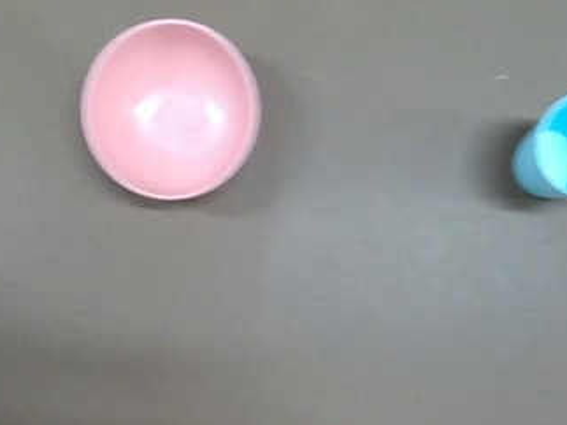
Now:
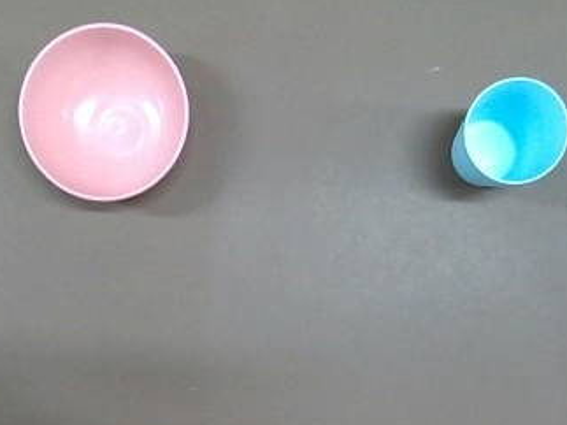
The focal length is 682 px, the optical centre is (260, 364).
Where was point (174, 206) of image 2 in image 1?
[233, 206]
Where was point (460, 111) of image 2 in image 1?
[527, 121]
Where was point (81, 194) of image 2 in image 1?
[141, 190]
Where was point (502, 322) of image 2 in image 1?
[558, 334]
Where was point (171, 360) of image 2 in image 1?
[222, 362]
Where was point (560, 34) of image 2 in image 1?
out of view
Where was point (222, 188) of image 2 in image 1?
[281, 190]
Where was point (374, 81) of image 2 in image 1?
[441, 88]
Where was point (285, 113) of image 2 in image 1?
[349, 116]
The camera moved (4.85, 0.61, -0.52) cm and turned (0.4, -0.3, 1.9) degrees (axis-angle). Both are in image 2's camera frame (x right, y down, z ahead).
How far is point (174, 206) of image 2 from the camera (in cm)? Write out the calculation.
Match in image 1: (233, 206)
Lens distortion: small
With the camera's turn undone = (233, 206) rotated by (-0.4, 0.3, -1.9) degrees = (231, 212)
Shift in x = 231 - 174 = 57 px
Pixels from centre = 231 - 260 = -29 px
Depth = (focal length · move right - pixels from centre · move ahead) / shift = (682 · 4.85 - (-29) · (-0.52)) / 57 = (3307.7 - 15.08) / 57 = 3292.62 / 57 = 57.8 cm
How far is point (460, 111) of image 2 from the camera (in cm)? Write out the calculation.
Match in image 1: (527, 121)
Lens distortion: small
With the camera's turn undone = (527, 121) rotated by (-0.4, 0.3, -1.9) degrees = (522, 117)
Shift in x = 522 - 460 = 62 px
Pixels from centre = 522 - 260 = 262 px
Depth = (focal length · move right - pixels from centre · move ahead) / shift = (682 · 4.85 - 262 · (-0.52)) / 62 = (3307.7 - (-136.24)) / 62 = 3443.94 / 62 = 55.5 cm
